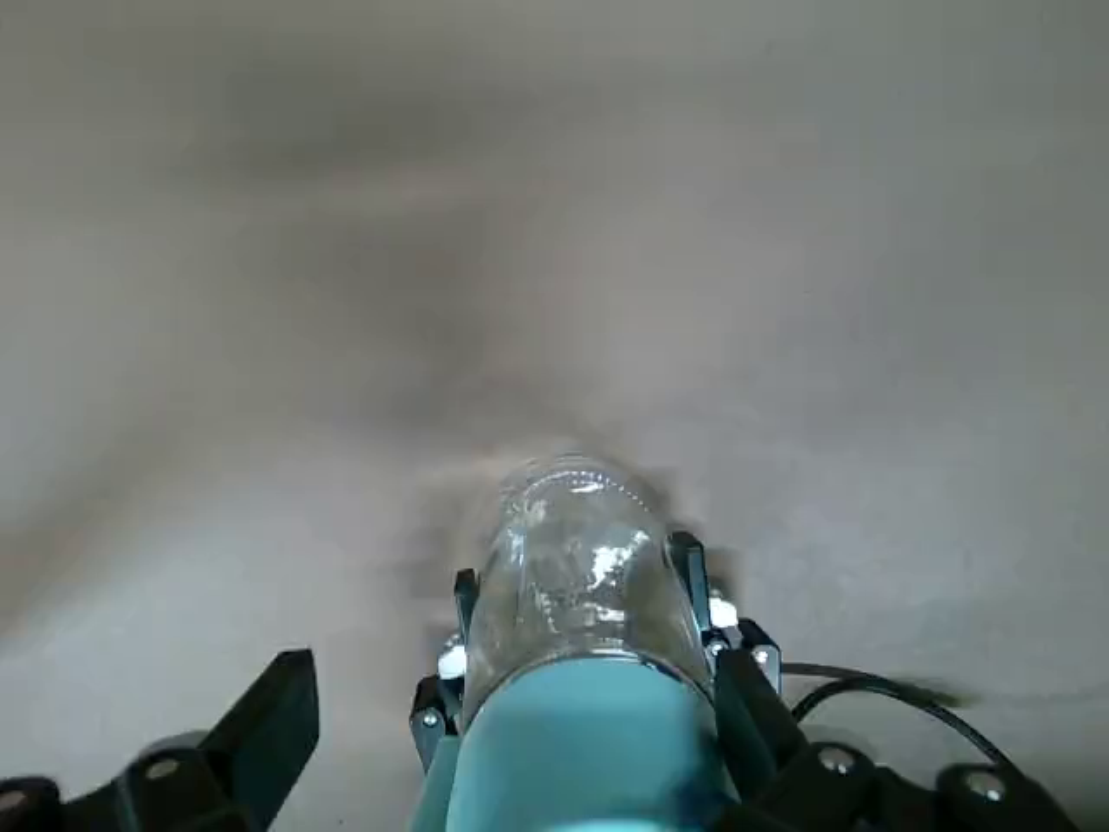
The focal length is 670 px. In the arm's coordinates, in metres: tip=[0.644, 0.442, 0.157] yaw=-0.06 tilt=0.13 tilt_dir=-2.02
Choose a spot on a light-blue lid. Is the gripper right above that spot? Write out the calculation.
Light-blue lid: pixel (581, 747)
Spot straight below the gripper: (550, 486)
Error right in the image ≈ 0.015 m
Error up in the image ≈ -0.008 m
Image right, in the arm's axes = (cos(yaw), sin(yaw)) = (cos(-0.06), sin(-0.06)) = (0.998, -0.060)
Image up, in the arm's axes = (-sin(yaw), cos(yaw)) = (0.060, 0.998)
Move = error right × image right + error up × image up = 0.015 × (0.998, -0.060) + (-0.008) × (0.060, 0.998) = (0.014, -0.009) m
Target = tip + move = (0.644, 0.442) + (0.014, -0.009) = (0.658, 0.433) m
Length of the move = √(0.014² + (-0.009)²) = 0.017 m
Lined up (within 0.02 m)? 0.017 < 0.02, so yes
